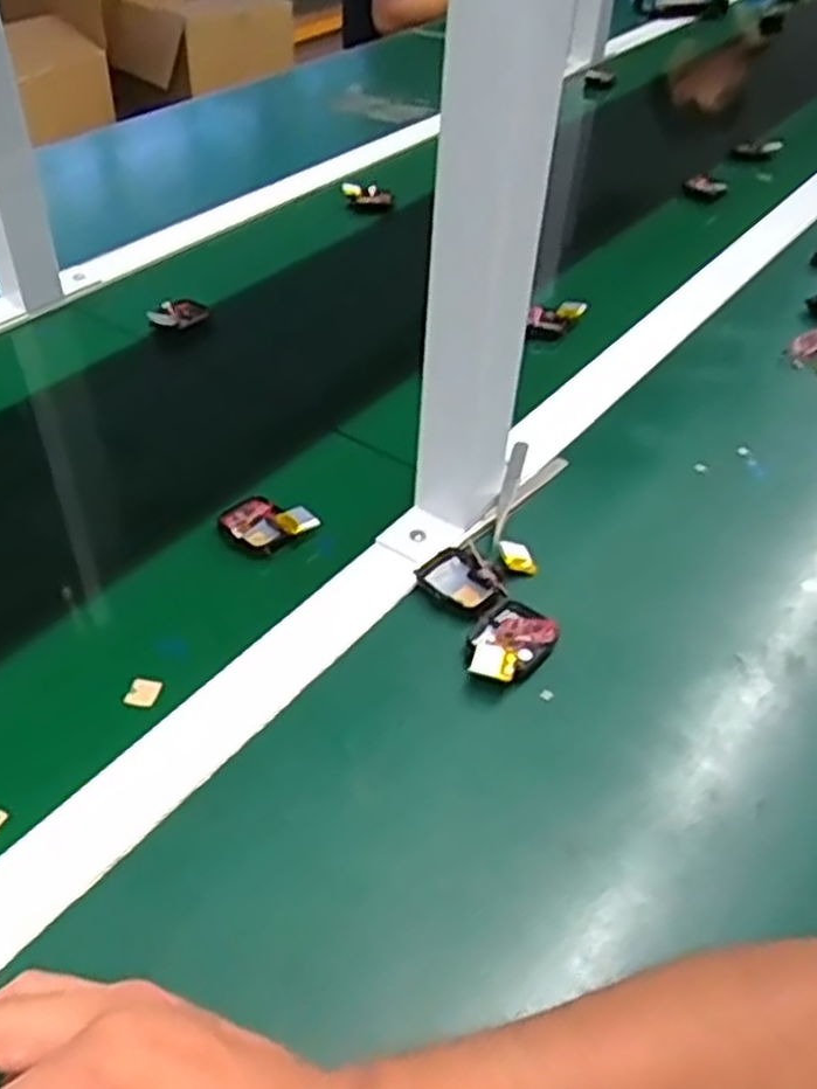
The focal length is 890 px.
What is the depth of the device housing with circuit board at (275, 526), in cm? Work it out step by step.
Edges: (217, 520), (321, 526)
Physical span ≈ 6.3 cm
Apparent span = √((321 − 217)² + (526 − 520)²) = 104 px
Distance from the camera = focal length × physical span ÷ apparent span = 890 × 6.3 ÷ 104 = 53.9 cm
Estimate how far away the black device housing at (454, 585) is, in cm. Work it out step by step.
Edges: (437, 553), (482, 614)
Physical span ≈ 4.3 cm
Apparent span = √((482 − 437)² + (614 − 553)²) = 76 px
Distance from the camera = focal length × physical span ÷ apparent span = 890 × 4.3 ÷ 76 = 50.4 cm
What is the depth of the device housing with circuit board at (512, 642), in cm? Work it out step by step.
Edges: (527, 606), (489, 682)
Physical span ≈ 4.6 cm
Apparent span = √((527 − 489)² + (682 − 606)²) = 85 px
Distance from the camera = focal length × physical span ÷ apparent span = 890 × 4.6 ÷ 85 = 48.2 cm
